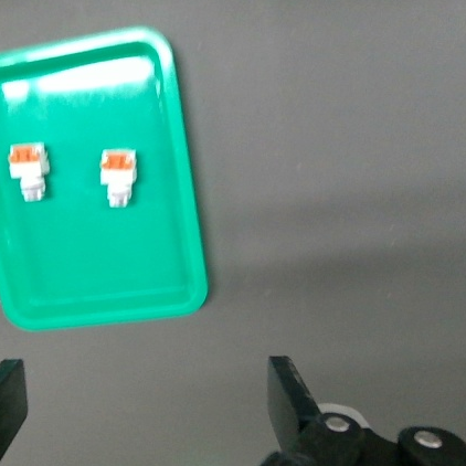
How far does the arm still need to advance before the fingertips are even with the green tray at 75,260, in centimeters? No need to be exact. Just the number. 39
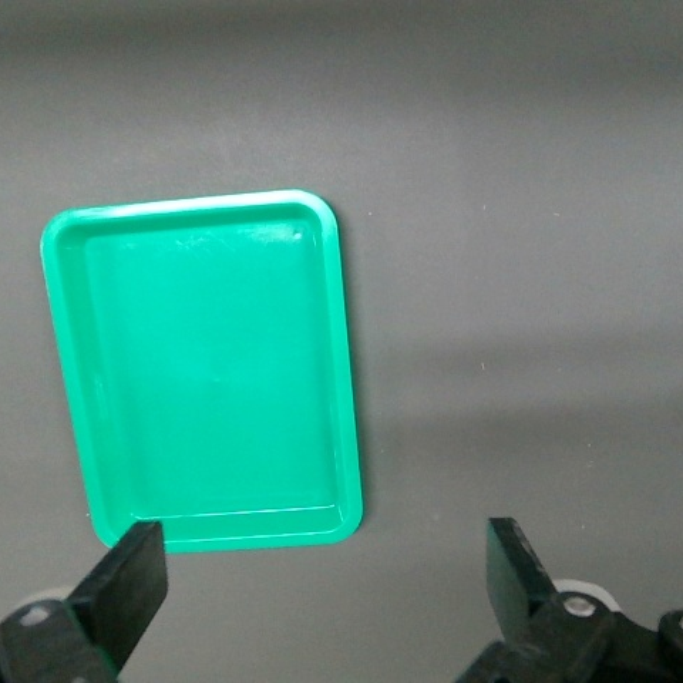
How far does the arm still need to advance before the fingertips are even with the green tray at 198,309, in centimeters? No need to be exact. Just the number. 36
